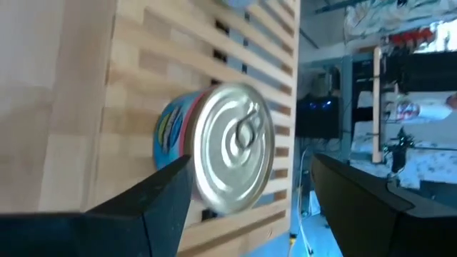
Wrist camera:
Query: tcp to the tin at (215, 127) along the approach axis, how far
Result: ~0.034 metres
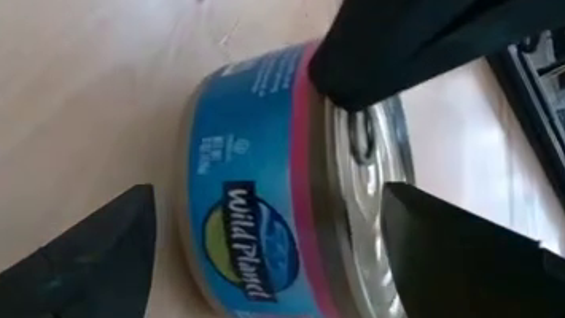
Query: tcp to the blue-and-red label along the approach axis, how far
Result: ~0.010 metres
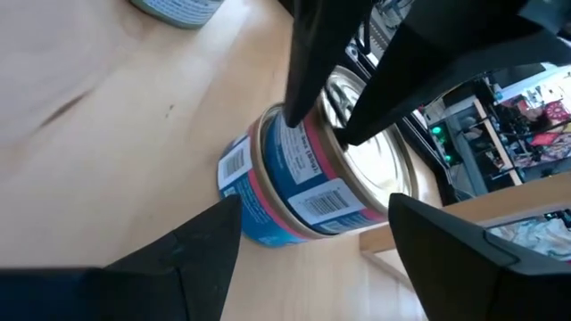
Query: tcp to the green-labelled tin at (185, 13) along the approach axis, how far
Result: ~0.121 metres
